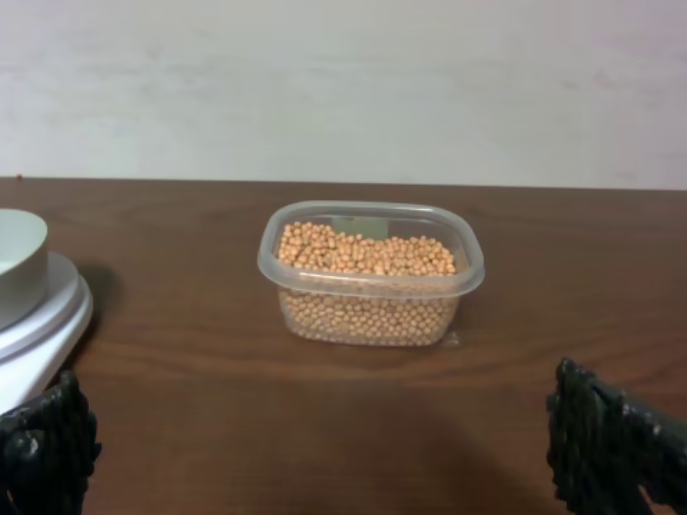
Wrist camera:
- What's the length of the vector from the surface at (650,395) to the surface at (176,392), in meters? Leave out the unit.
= 0.316
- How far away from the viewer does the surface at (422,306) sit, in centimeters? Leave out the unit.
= 32.0
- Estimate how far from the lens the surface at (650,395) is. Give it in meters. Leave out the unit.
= 0.321
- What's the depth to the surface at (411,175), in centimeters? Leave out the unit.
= 61.7
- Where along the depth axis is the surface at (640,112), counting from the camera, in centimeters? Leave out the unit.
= 58.5
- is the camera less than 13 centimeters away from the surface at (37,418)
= Yes
